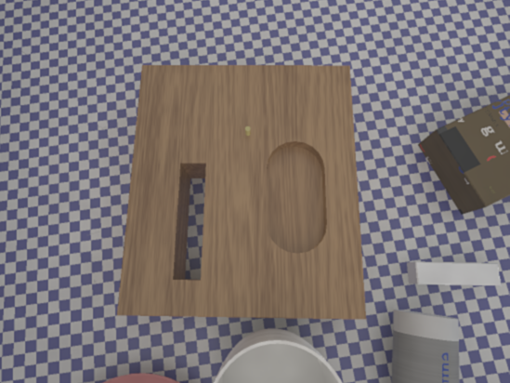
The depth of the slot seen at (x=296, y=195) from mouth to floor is 0.013 m.
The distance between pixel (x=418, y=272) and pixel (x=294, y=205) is 0.113 m.
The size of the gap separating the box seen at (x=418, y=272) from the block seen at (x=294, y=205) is 0.051 m.
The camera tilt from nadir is 12°.
